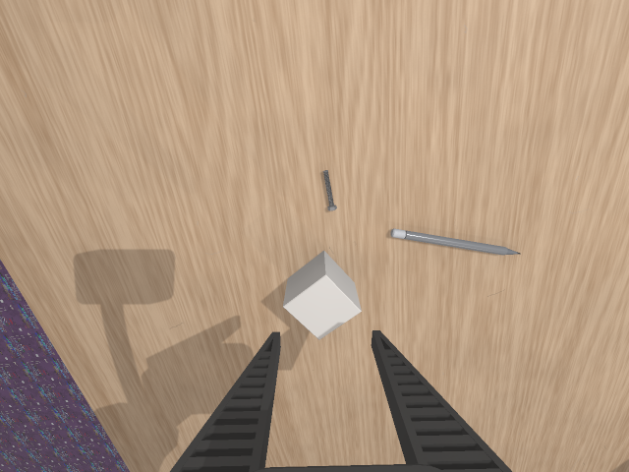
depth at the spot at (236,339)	27.3 cm
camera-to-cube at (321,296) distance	20.4 cm
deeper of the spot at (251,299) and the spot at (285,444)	The spot at (285,444)
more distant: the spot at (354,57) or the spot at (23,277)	The spot at (23,277)
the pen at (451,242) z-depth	22.6 cm
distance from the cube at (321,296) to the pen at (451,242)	11.4 cm
